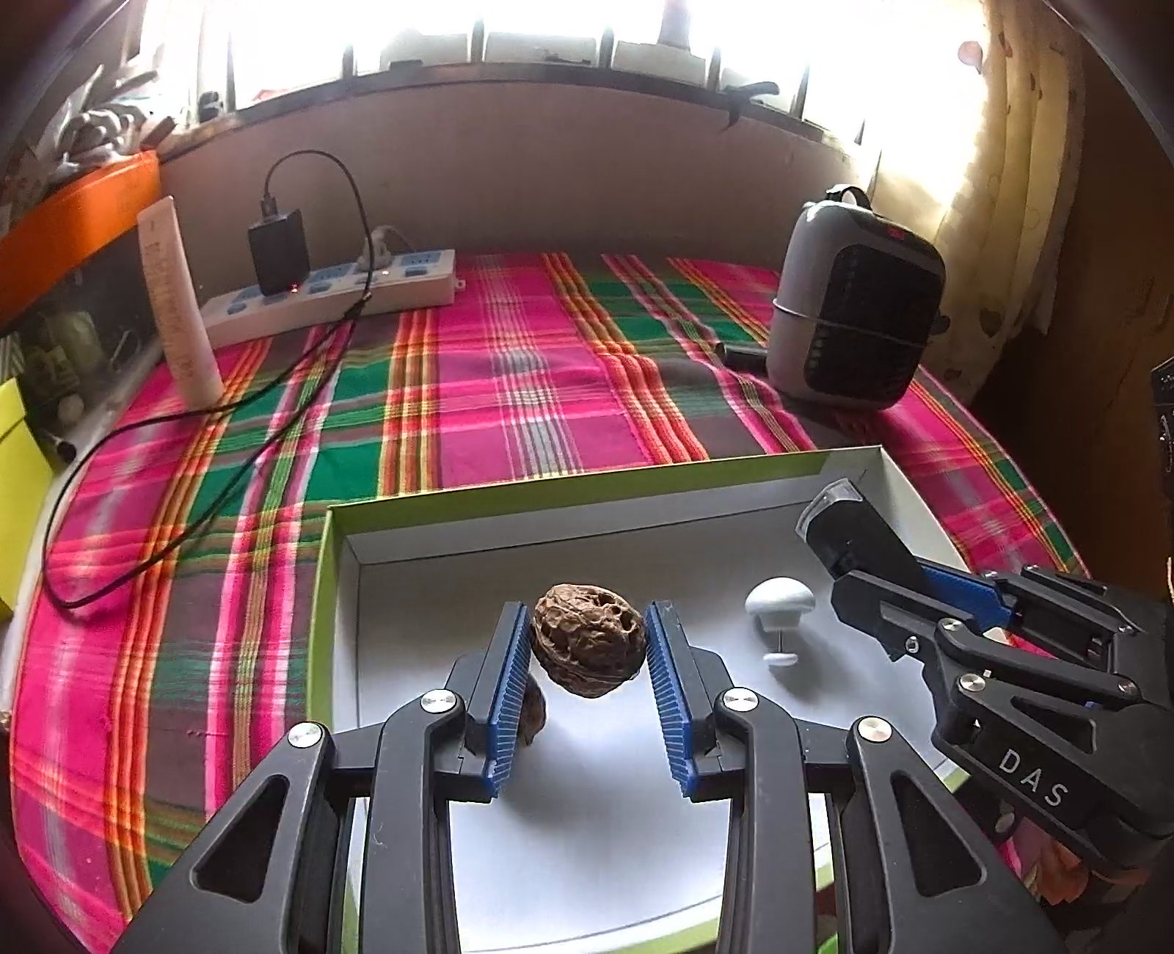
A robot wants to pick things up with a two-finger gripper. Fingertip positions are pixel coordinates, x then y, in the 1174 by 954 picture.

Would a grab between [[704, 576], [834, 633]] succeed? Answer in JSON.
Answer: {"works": true}

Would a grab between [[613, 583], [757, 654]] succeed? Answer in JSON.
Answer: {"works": false, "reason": "slips"}

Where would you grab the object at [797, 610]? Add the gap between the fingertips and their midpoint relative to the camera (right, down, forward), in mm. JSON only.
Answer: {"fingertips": [[764, 579], [770, 661]], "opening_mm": 35, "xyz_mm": [67, 44, 154]}

